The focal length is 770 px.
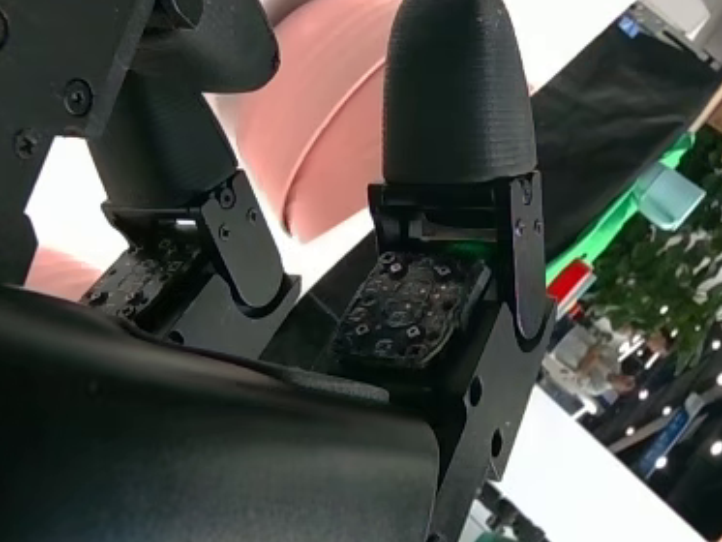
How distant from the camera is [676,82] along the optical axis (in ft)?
3.622

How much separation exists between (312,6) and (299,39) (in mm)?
18

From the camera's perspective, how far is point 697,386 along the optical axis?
5618 mm

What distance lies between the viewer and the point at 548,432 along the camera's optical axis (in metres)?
2.184

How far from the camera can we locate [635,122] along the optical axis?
107.4 centimetres

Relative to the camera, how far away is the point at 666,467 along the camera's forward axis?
5662 millimetres

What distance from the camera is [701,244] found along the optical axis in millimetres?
4067

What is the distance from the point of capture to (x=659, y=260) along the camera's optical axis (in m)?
4.000

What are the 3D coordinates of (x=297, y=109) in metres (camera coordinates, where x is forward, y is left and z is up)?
(0.320, 0.026, 0.067)

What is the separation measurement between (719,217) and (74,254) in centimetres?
427.8

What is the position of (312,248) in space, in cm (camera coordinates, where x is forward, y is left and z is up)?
(59.5, 3.5, 1.8)

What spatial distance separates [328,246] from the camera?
2.040 ft

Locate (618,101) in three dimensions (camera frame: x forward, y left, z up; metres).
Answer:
(1.079, -0.379, 0.250)

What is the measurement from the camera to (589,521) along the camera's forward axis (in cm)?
211.0
